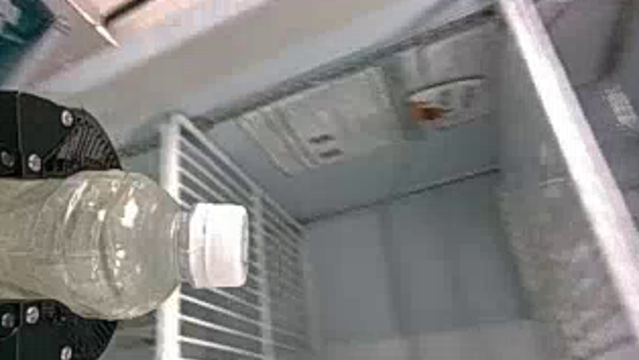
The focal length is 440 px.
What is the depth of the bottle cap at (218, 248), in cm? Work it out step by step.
True size ≈ 2.8 cm
Endpoints: (218, 204), (218, 285)
Size in pixels = 285 - 204 = 81 px
Distance = focal length * true size / size in pixels = 440 * 2.8 / 81 = 15.2 cm
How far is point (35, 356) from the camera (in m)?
0.138
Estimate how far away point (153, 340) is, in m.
0.569
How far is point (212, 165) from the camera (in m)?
0.460
